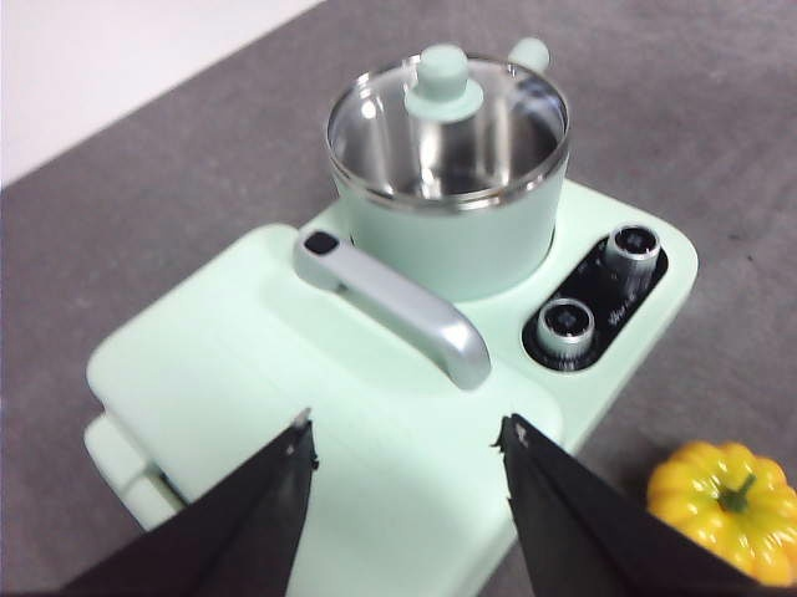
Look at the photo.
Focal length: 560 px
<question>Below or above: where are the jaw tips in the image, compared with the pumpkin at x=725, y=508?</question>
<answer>above</answer>
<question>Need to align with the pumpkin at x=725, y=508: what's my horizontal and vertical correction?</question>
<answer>right: 16.3 cm, down: 13.3 cm</answer>
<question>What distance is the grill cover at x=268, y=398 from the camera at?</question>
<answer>about 31.7 cm</answer>
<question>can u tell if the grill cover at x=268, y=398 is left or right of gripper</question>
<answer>left</answer>
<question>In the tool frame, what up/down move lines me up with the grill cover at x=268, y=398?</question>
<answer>down: 9.2 cm</answer>
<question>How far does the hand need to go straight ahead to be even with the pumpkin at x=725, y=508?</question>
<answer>about 13.2 cm</answer>
